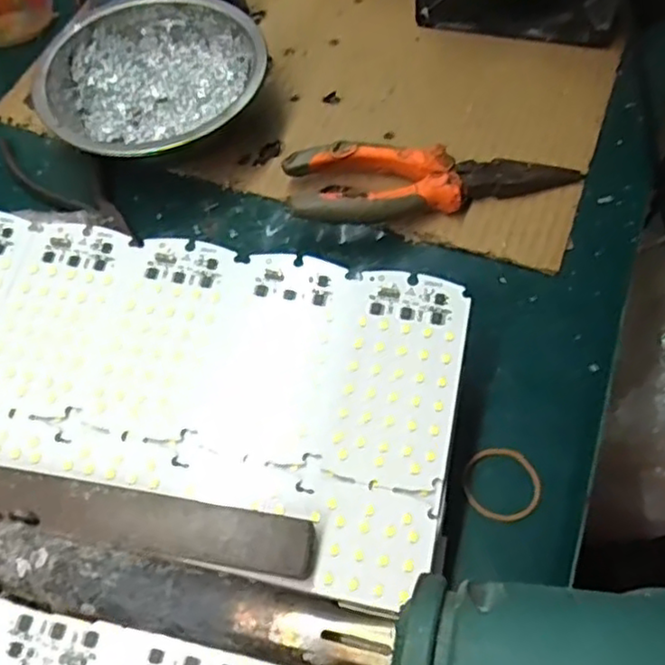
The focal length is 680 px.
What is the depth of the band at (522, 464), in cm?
28.8
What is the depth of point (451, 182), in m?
0.35
